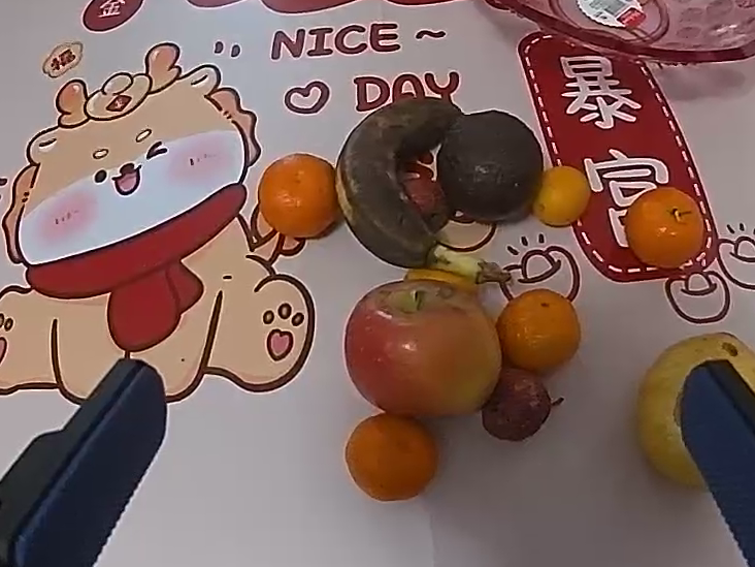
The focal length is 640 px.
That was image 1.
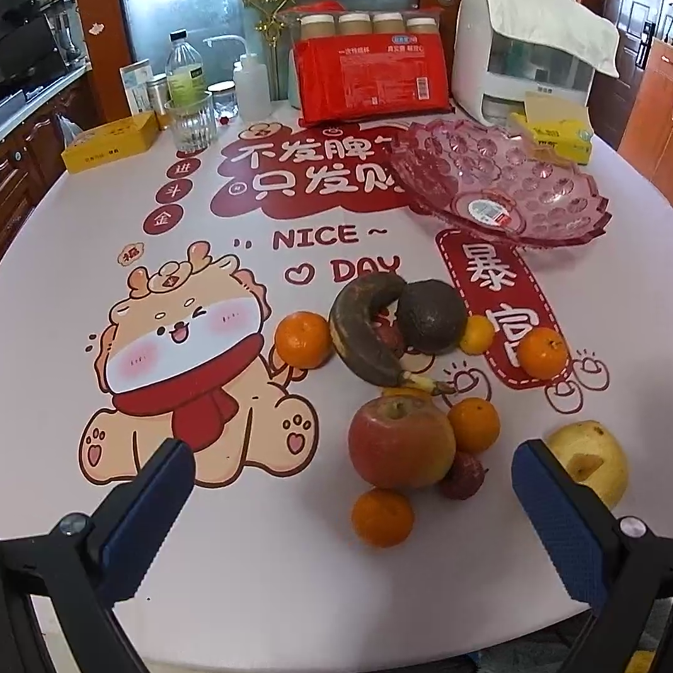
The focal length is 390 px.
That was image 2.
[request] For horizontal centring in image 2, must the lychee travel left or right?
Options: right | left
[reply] left
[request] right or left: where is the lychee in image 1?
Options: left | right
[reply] right
